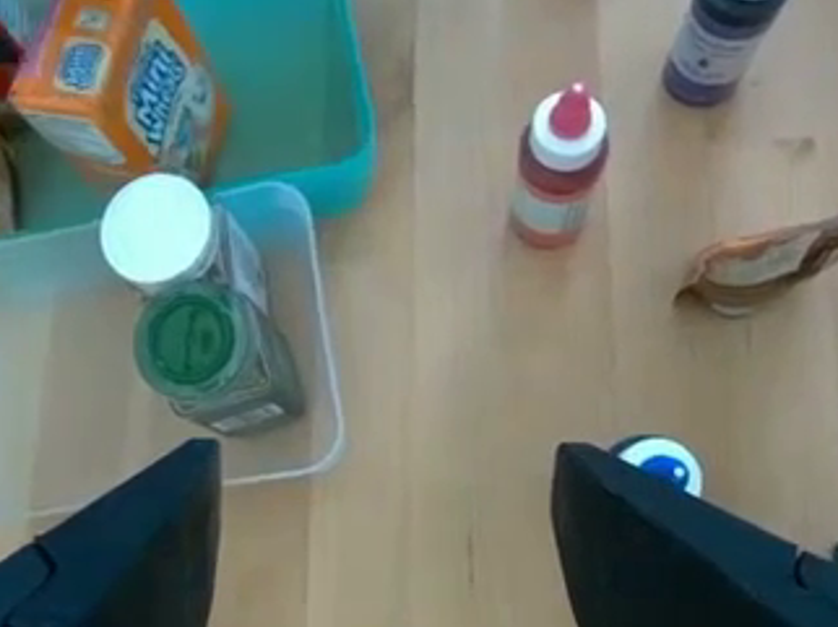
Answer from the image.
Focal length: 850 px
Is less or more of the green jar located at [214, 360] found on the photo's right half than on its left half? less
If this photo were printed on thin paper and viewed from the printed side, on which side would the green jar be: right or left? left
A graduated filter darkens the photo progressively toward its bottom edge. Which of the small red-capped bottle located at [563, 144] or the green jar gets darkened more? the green jar
